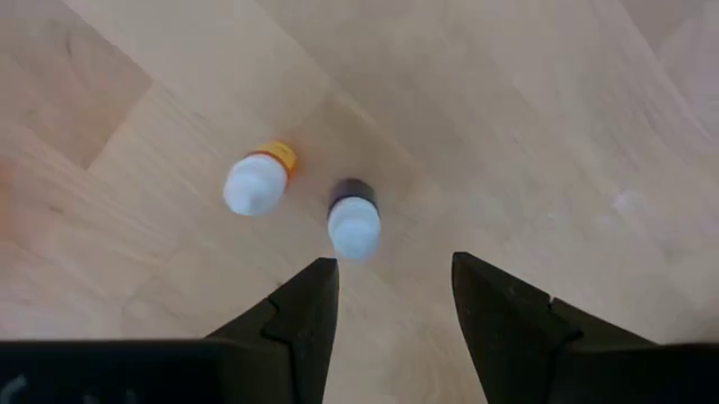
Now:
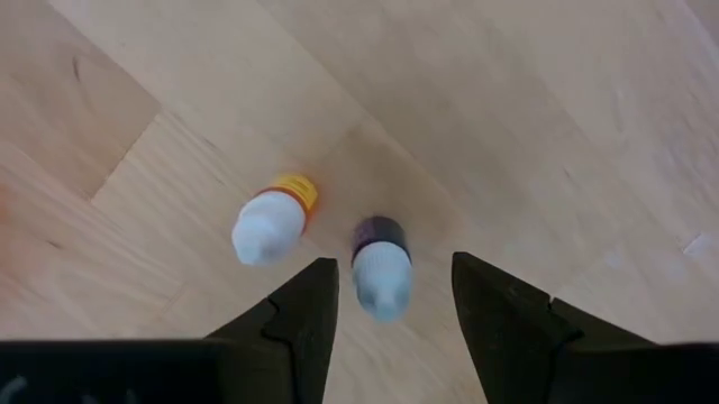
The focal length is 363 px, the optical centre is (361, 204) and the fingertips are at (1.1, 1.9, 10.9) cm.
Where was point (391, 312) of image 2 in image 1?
[360, 256]
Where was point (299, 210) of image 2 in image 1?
[282, 170]
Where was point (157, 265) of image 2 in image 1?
[153, 226]
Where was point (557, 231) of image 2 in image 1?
[506, 190]
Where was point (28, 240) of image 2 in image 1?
[29, 207]
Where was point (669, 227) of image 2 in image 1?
[599, 185]
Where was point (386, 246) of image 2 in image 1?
[358, 201]
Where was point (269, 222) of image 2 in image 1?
[256, 178]
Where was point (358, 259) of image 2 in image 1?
[334, 212]
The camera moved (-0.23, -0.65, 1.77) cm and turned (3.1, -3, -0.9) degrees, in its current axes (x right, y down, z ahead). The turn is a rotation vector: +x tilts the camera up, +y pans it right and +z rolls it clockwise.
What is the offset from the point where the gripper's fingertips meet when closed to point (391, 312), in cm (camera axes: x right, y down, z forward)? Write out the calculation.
Same point in image 1: (360, 256)
Lens distortion: small
With the camera's turn undone = (360, 256) rotated by (-3.1, 3, 0.9) degrees = (378, 276)
Parallax in y = 276 - 312 = -36 px
Pixels from centre = 276 - 204 = 72 px
Depth = (focal length * move down - pixels from centre * move ahead) / parallax = (363 * (-0.65) - 72 * 1.77) / (-36) = (-235.95 - 127.44) / (-36) = -363.39 / (-36) = 10.1 cm
Right of the camera = (x - centre x) * depth / focal length = (391 - 361) * 10.1 / 363 = 0.8 cm
Down from the camera = (y - centre y) * depth / focal length = (312 - 204) * 10.1 / 363 = 3.0 cm
From the fingertips = (right, down, depth) - fingertips = (0.8, 3.0, 10.1) - (1.1, 1.9, 10.9) = (-0.3, 1.1, -0.8) cm
Would the fingertips close on that exact spot? yes
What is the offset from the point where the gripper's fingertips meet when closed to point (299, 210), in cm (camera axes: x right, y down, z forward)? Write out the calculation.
Same point in image 1: (282, 170)
Lens distortion: small
With the camera's turn undone = (282, 170) rotated by (-3.1, 3, 0.9) degrees = (302, 189)
Parallax in y = 189 - 210 = -21 px
Pixels from centre = 189 - 204 = -15 px
Depth = (focal length * move down - pixels from centre * move ahead) / parallax = (363 * (-0.65) - (-15) * 1.77) / (-21) = (-235.95 - (-26.55)) / (-21) = -209.4 / (-21) = 10.0 cm
Right of the camera = (x - centre x) * depth / focal length = (299 - 361) * 10.0 / 363 = -1.7 cm
Down from the camera = (y - centre y) * depth / focal length = (210 - 204) * 10.0 / 363 = 0.2 cm
From the fingertips = (right, down, depth) - fingertips = (-1.7, 0.2, 10.0) - (1.1, 1.9, 10.9) = (-2.8, -1.7, -0.9) cm
Would the fingertips close on that exact spot? no
